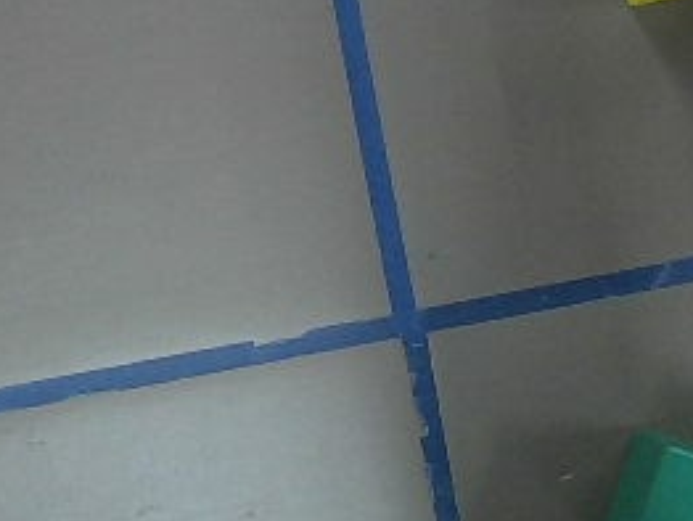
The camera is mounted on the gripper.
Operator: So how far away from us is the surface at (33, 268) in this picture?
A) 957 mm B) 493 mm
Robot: B) 493 mm
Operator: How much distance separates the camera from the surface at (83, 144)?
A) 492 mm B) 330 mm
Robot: A) 492 mm
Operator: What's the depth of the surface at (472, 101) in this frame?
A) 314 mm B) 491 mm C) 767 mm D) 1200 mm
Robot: B) 491 mm
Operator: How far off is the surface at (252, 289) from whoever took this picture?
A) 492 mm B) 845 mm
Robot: A) 492 mm
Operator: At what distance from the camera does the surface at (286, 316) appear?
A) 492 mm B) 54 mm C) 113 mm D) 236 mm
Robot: A) 492 mm
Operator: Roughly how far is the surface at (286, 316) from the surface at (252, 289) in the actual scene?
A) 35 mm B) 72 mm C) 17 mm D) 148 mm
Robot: C) 17 mm
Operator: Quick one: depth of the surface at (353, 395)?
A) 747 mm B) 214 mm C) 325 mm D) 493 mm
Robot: D) 493 mm
